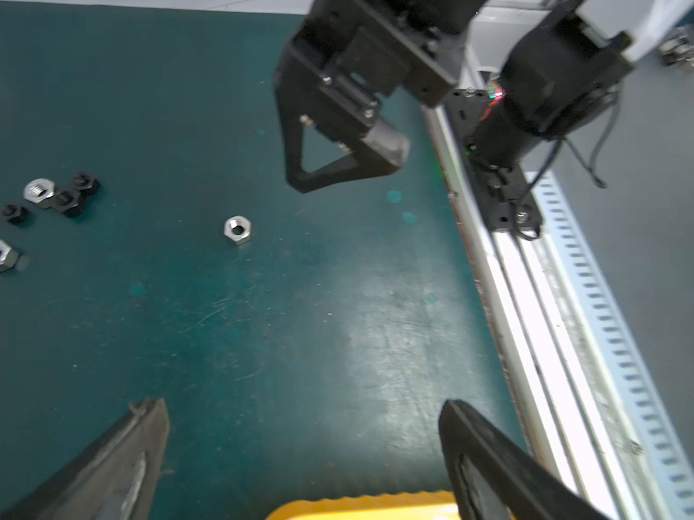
Which way sideways should the silver nut at pixel (40, 188) move so that it sits halfway across the photo horizontally?

Right.

The black nut at pixel (69, 201) left or right of gripper?

Left.

Does the gripper undershoot the silver nut at pixel (40, 188) with its fingertips when it advances 40 centimetres in its pointing direction?

No.

